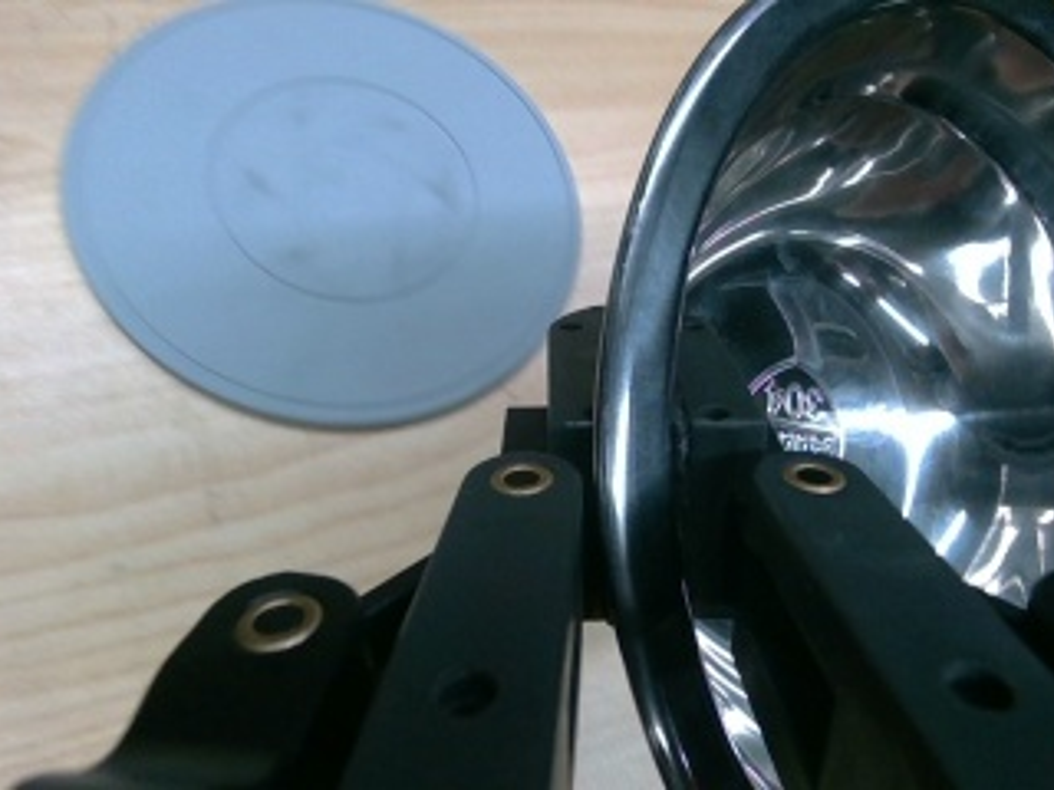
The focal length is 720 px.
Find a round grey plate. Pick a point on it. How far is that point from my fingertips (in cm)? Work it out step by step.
Where the fingertips would meet: at (614, 364), depth ≈ 10.8 cm
Round grey plate: at (324, 202), depth ≈ 22.7 cm
Forward = object depth - fingertip depth = 22.7 - 10.8 = 11.9 cm
Right of the fingertips ≈ -8.7 cm
Down from the fingertips ≈ -5.7 cm
Distance = sqrt(forward^2 + right^2 + down^2) = sqrt(11.9^2 + (-8.7)^2 + (-5.7)^2) = 15.8 cm
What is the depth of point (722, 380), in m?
0.095
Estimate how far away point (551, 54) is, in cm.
28.1
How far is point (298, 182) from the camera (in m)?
0.226
